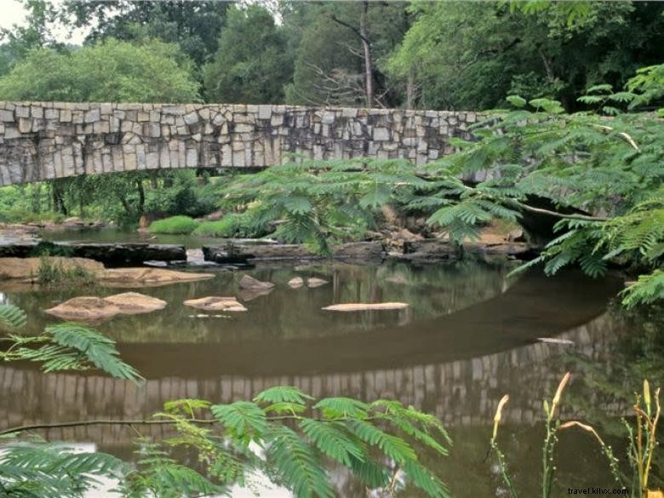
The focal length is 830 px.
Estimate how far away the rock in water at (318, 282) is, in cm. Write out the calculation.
Edge pixels: (306, 283), (327, 281)
Actual span: about 34.7 cm
Span in pixels = sqrt((327 - 306)^2 + (283 - 281)^2) = 21 px
Distance from the camera = focal length * actual span / span in pixels = 830 * 34.7 / 21 = 1371.5 cm
